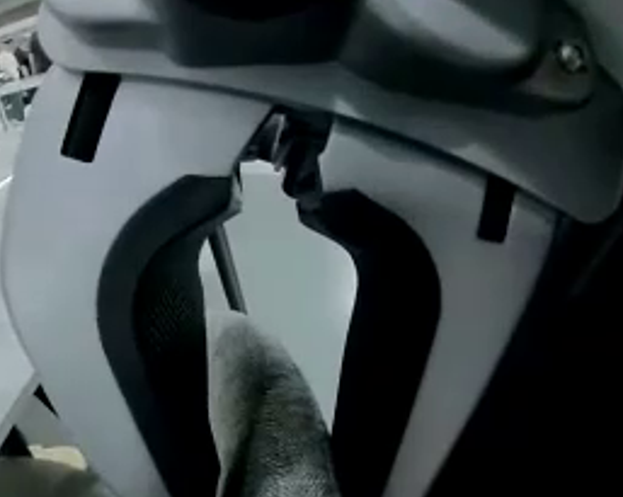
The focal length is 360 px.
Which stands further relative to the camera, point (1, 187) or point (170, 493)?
point (1, 187)

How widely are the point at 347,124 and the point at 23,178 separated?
68 mm

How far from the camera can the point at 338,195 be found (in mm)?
77

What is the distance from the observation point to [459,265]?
0.078 meters

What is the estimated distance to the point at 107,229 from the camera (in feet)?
0.236

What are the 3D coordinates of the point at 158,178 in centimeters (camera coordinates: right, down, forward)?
(-2.9, -1.5, 7.2)

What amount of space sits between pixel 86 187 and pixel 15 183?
0.061 ft

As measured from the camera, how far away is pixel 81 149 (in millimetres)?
71

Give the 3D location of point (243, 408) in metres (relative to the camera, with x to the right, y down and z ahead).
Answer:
(-0.019, 0.044, 0.094)

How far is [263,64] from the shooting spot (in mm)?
67

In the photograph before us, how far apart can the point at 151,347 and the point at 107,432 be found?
0.027 metres

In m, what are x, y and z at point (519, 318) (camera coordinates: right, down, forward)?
(0.048, 0.013, 0.079)

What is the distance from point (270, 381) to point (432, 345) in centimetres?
4.6

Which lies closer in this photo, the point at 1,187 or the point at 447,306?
the point at 447,306

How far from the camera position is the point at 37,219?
70 millimetres

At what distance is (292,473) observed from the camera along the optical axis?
0.075 metres

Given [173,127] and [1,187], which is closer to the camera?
[173,127]

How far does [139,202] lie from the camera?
0.236 feet

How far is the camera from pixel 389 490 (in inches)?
3.38

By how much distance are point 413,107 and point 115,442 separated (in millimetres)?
103

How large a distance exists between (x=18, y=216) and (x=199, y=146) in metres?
0.044
